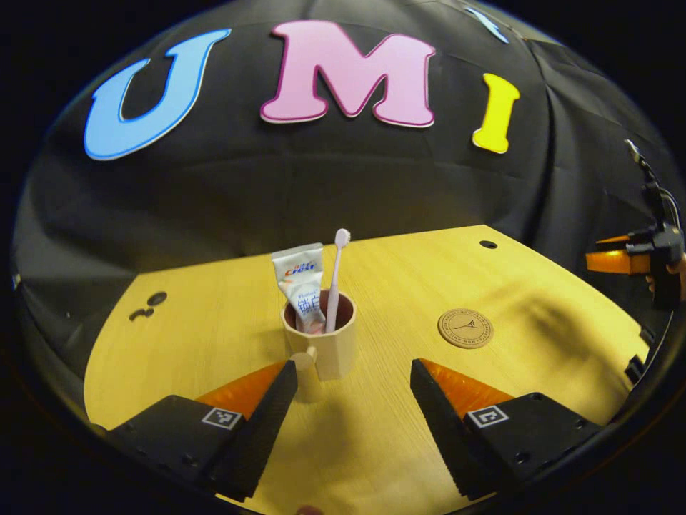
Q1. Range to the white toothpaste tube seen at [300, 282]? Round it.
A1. Somewhere near 21 cm.

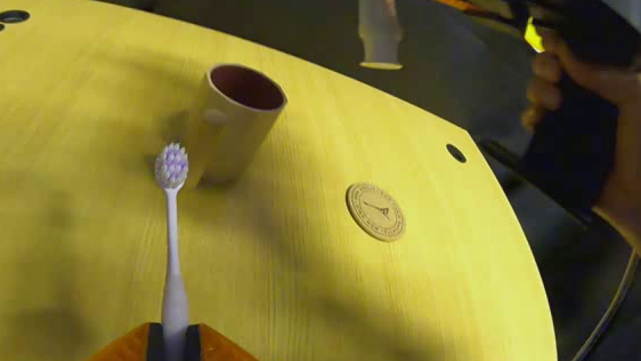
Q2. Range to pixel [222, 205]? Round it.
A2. Somewhere near 32 cm.

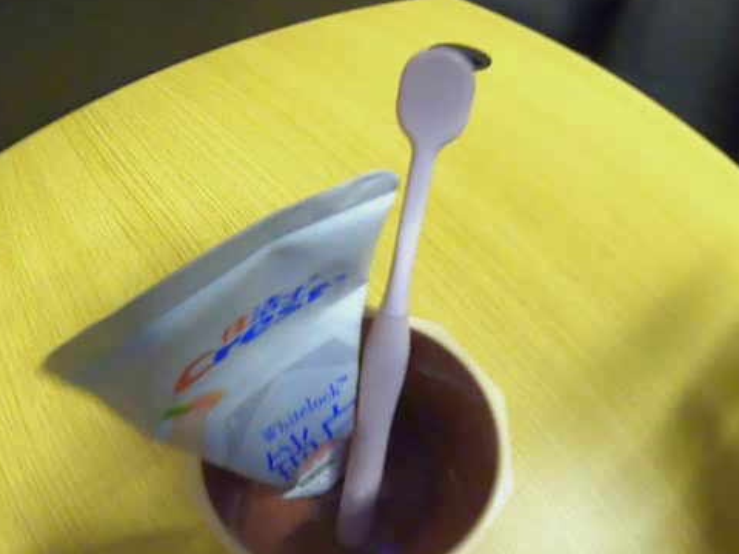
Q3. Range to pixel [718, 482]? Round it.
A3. Somewhere near 21 cm.

